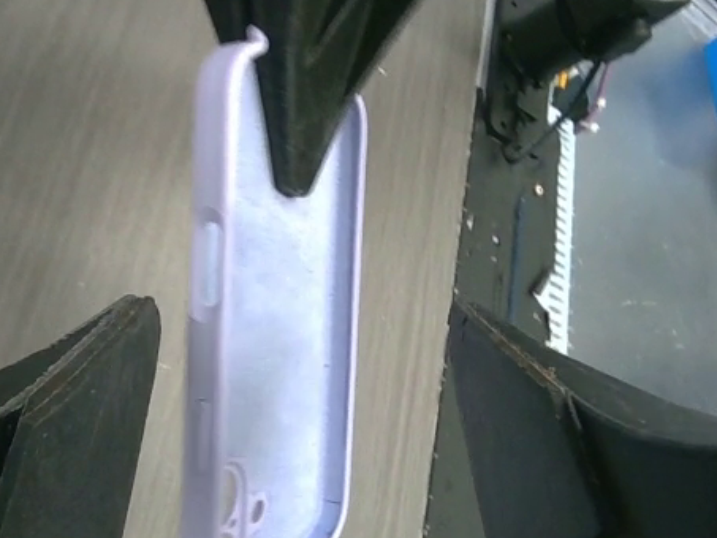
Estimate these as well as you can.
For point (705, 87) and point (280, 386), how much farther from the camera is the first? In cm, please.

62.5 centimeters.

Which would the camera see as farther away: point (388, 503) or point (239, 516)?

Point (388, 503).

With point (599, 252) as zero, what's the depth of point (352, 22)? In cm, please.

-41.2 centimeters.

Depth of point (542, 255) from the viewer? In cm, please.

53.9 centimeters.

